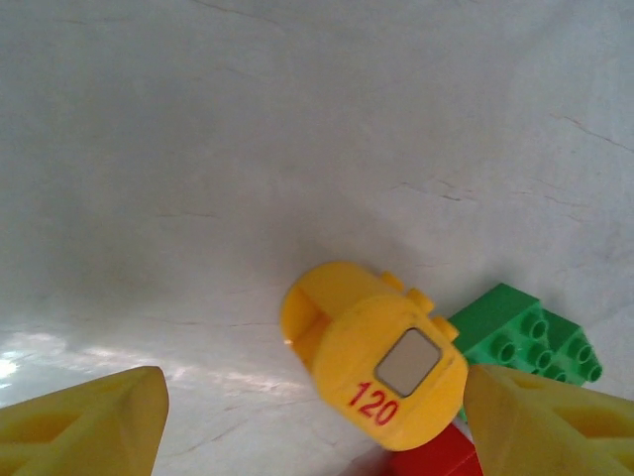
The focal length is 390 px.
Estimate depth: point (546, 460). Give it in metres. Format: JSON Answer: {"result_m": 0.063}
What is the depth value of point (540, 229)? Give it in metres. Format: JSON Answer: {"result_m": 0.167}
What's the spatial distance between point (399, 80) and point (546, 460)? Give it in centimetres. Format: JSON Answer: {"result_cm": 10.8}
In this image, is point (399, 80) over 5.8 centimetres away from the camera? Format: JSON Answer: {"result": true}
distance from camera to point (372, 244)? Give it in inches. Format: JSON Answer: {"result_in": 5.4}
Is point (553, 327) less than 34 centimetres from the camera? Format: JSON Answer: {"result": true}
